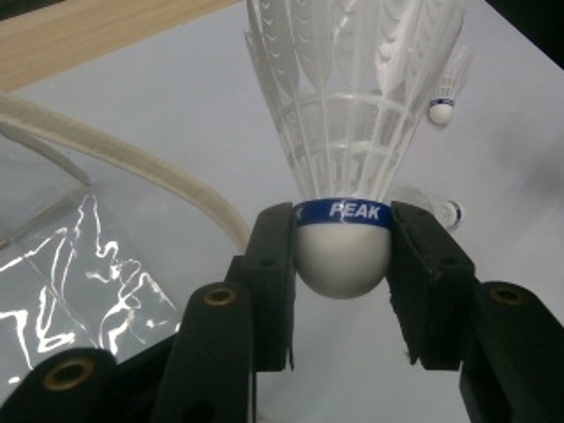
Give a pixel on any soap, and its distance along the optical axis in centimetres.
This photo doesn't show any soap.

Is there a feather shuttlecock in view? Return a boolean.
True

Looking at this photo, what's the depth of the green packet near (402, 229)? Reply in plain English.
I can't see the green packet here.

